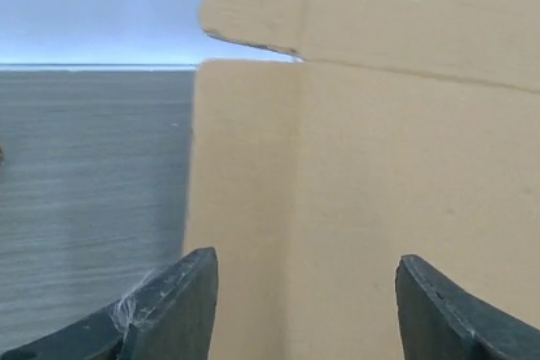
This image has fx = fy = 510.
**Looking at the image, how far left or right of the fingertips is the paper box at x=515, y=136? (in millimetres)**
Should be 117 millimetres right.

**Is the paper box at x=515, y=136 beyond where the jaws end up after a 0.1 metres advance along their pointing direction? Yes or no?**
yes

